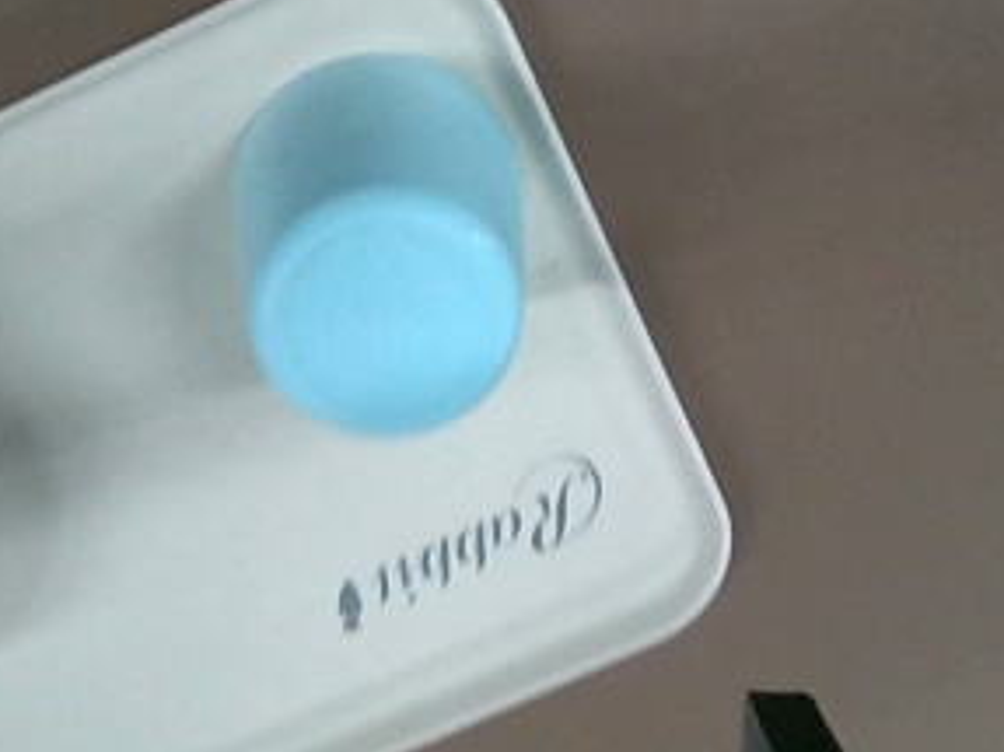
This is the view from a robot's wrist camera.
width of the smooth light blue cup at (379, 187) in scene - 57 millimeters
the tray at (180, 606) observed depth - 390 millimeters
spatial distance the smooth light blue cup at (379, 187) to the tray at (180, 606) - 179 millimeters
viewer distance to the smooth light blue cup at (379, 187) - 271 millimeters
